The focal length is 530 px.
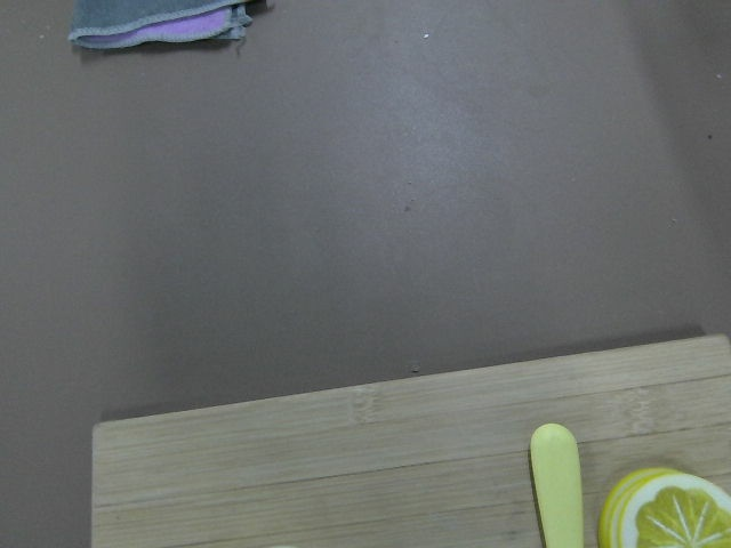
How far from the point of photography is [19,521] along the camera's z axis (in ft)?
0.922

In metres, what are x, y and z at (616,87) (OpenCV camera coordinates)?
(0.154, -0.114, 0.326)

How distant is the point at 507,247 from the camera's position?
11.94 inches

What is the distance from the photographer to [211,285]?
0.310 meters

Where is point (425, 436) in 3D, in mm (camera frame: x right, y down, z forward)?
(29, 81, 260)

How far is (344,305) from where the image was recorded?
0.301 meters

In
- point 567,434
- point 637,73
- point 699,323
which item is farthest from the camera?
point 637,73

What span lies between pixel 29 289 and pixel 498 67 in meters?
0.320

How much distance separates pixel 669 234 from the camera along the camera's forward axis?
11.74 inches

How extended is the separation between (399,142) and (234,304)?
0.140 m

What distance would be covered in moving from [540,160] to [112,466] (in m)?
0.290

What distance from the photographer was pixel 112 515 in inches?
10.29

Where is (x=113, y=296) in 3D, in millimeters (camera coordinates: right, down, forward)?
(-150, 14, 313)

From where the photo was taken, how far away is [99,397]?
0.974ft

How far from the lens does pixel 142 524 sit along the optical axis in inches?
10.20

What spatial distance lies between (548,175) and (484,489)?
180 millimetres

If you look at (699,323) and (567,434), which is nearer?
(567,434)

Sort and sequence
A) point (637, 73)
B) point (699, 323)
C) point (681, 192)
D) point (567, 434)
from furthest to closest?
point (637, 73), point (681, 192), point (699, 323), point (567, 434)

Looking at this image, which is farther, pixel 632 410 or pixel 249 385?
pixel 249 385

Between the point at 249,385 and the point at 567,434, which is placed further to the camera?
the point at 249,385

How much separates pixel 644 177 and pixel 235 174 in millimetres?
245

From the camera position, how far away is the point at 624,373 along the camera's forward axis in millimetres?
262

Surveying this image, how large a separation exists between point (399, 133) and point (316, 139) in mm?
52
